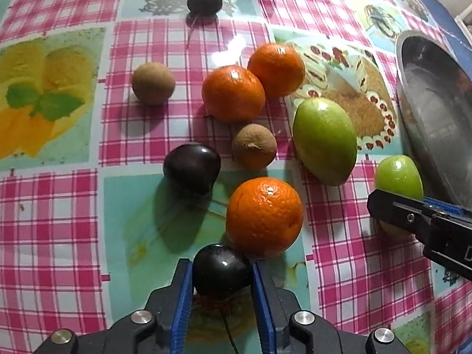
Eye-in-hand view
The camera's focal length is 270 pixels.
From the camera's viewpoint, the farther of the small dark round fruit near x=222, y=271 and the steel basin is the steel basin.
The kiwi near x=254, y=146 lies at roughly fourteen centimetres from the camera.
